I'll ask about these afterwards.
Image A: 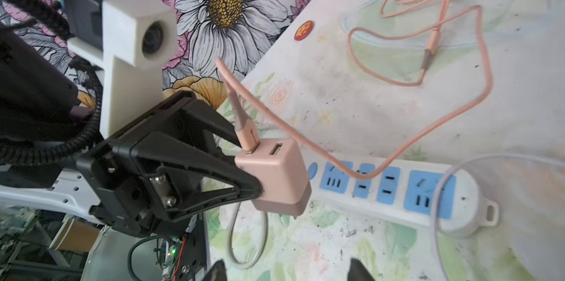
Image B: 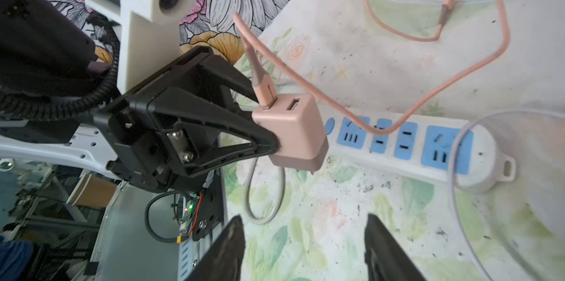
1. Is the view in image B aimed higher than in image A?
no
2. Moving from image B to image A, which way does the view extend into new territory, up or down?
up
